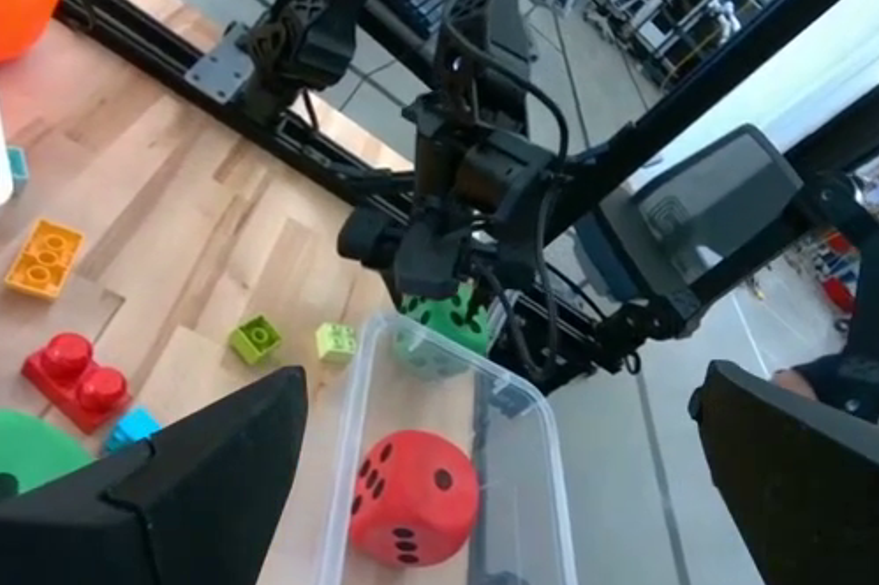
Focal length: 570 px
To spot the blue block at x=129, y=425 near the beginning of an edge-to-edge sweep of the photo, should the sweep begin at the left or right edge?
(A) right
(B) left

B

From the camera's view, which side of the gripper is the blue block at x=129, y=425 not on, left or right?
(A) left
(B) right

B

